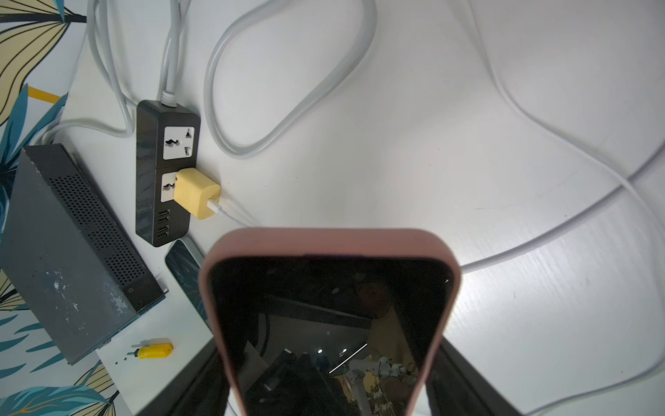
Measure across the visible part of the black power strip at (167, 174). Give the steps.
Real size ≈ 15.8 cm
Edge pixels: (167, 242), (168, 107)
Size in the image = √((168 − 167)² + (242 − 107)²) = 135 px
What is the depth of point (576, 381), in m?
0.18
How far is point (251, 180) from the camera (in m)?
0.26
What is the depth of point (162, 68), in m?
0.26
